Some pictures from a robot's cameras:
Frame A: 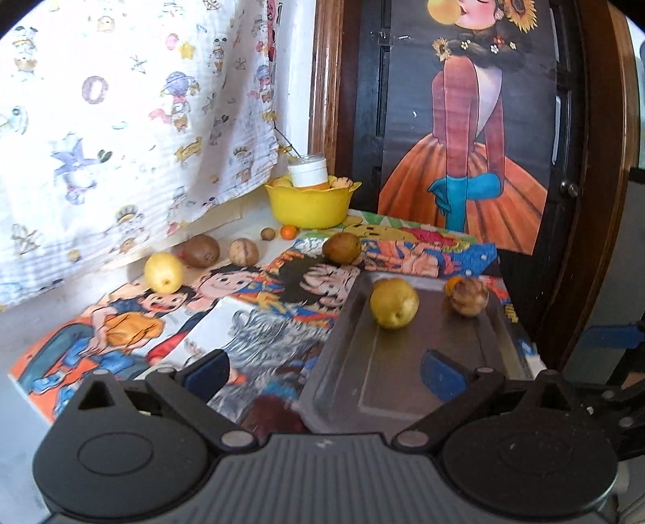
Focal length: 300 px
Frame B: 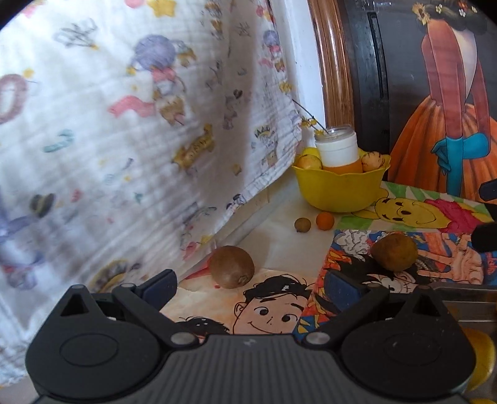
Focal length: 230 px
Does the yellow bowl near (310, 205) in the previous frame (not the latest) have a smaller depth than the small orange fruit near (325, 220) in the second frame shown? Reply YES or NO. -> NO
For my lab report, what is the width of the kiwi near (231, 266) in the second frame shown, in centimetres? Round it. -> 6
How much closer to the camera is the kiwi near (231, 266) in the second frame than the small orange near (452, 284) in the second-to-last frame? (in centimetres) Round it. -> 10
